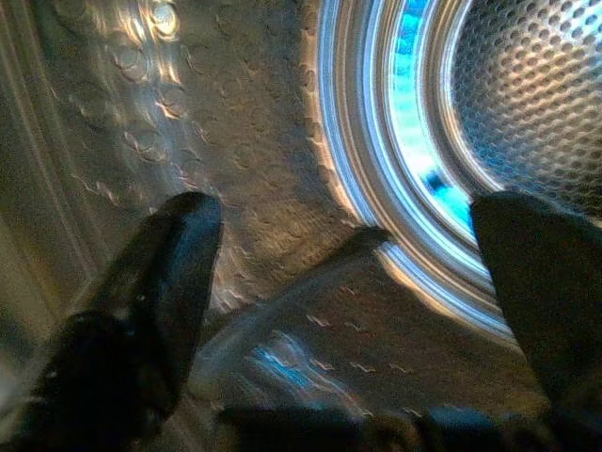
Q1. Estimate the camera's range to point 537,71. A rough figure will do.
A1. 0.42 metres

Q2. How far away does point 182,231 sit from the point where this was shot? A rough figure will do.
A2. 0.08 metres

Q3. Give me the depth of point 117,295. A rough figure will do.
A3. 0.06 metres

